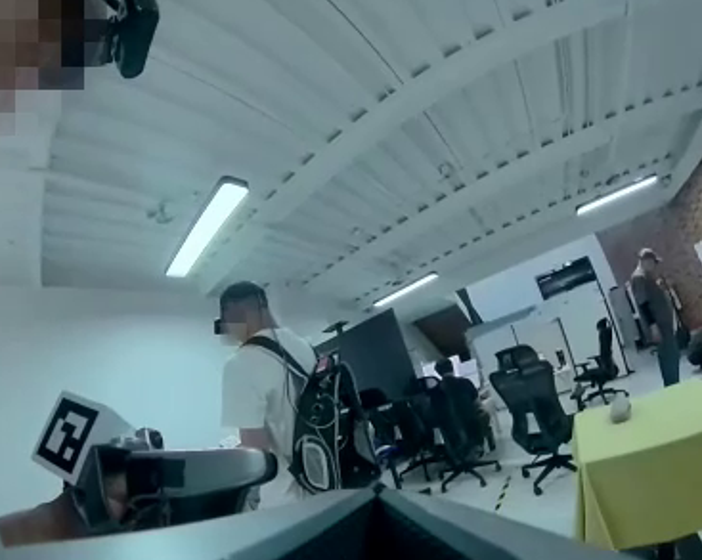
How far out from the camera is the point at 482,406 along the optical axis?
8.030ft

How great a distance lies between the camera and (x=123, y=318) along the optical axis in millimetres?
2575

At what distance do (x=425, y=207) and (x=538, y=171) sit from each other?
126.6cm

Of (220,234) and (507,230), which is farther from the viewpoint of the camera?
(507,230)

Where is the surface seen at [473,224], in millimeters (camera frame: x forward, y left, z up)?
(3903, -1700, 833)

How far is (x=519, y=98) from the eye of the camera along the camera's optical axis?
196.9 cm

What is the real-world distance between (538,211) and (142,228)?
4806 mm

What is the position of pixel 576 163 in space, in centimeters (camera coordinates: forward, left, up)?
(281.7, -257.8, 152.1)

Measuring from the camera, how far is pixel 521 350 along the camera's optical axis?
177.2cm

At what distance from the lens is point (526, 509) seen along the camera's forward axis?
131.3 cm

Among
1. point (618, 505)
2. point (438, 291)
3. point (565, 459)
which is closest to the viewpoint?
point (618, 505)

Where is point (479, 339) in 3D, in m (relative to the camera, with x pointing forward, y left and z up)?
(5.042, -2.437, -1.068)

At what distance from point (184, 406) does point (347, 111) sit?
2942 mm

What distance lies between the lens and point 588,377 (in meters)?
2.906

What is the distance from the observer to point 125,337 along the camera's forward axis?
2499mm

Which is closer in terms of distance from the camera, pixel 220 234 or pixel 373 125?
pixel 373 125

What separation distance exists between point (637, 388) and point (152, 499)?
4.862m

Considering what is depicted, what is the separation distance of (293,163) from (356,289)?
279.0cm

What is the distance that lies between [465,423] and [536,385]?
81.9 cm

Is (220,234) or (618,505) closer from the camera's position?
(618,505)

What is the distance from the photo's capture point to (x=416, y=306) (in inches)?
202.99

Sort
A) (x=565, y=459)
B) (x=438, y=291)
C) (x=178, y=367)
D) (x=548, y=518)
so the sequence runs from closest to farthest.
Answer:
(x=548, y=518)
(x=565, y=459)
(x=178, y=367)
(x=438, y=291)

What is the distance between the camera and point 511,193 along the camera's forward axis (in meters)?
3.314
